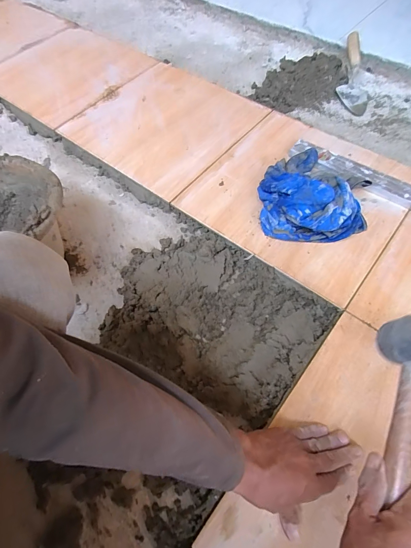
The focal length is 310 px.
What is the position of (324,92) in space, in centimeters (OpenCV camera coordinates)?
(33.0, -50.4, 85.8)

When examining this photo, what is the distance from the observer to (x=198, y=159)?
713 millimetres

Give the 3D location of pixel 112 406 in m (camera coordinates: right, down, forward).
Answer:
(-0.070, 0.099, 0.233)

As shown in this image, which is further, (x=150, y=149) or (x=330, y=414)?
(x=150, y=149)

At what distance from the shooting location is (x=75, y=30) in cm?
104.9

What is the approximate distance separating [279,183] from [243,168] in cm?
12.7

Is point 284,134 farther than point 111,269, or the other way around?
point 284,134

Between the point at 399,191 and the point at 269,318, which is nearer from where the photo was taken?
the point at 269,318

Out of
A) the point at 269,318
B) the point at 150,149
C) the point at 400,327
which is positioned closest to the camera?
the point at 400,327

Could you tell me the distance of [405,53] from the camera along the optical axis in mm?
878

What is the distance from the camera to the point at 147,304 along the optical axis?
540mm

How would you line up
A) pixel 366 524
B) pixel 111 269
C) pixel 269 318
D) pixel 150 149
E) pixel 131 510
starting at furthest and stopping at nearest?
pixel 150 149
pixel 111 269
pixel 269 318
pixel 131 510
pixel 366 524

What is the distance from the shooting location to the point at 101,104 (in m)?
0.824

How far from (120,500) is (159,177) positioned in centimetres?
59.1

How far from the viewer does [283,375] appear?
48.9 centimetres

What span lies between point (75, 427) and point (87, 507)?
0.982 ft

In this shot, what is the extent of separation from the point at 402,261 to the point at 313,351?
0.248 m

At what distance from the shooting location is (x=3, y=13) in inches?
43.73

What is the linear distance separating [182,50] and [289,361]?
103.9 cm

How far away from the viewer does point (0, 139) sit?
833 mm

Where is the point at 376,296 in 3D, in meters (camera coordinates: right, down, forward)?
(0.295, 0.038, 0.535)

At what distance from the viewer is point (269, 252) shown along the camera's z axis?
58.9 centimetres

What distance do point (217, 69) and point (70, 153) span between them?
1.698ft
